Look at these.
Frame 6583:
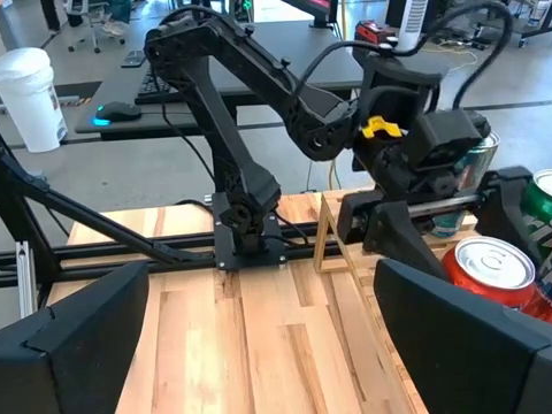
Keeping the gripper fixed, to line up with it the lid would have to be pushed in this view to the left.
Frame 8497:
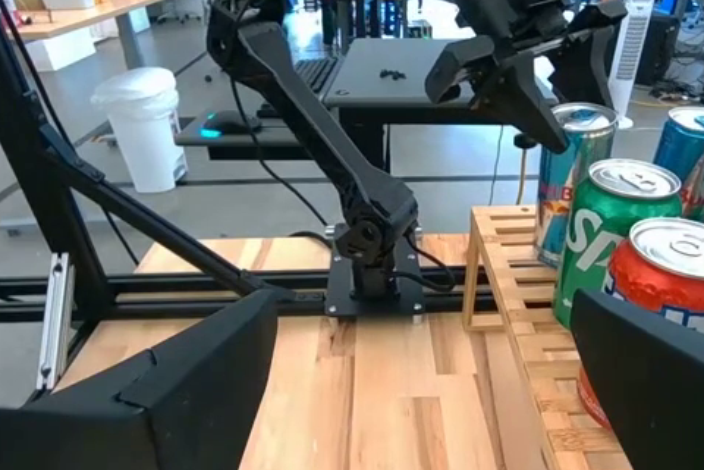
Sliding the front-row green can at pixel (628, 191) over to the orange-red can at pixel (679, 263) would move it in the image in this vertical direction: down.
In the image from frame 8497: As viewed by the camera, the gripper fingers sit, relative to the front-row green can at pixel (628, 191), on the left.
